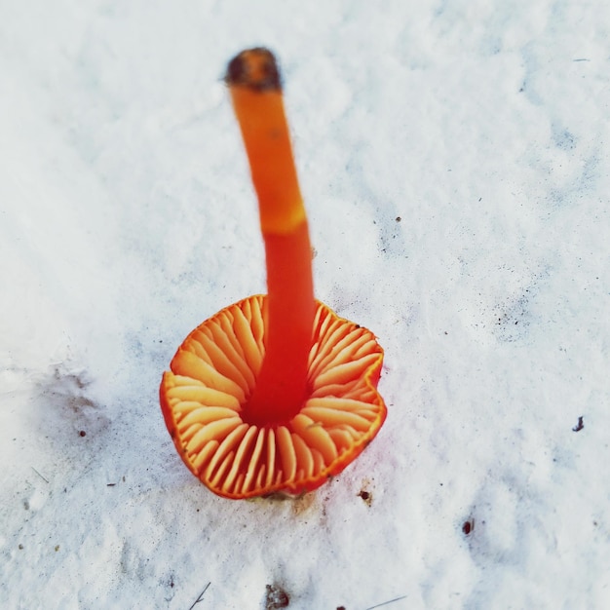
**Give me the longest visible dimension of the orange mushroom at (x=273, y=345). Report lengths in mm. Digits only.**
52

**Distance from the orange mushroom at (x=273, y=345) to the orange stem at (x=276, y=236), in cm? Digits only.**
1.7

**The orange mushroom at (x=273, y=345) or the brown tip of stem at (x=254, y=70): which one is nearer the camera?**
brown tip of stem

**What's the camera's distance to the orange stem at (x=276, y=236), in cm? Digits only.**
10.8

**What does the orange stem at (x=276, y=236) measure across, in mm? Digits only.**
5

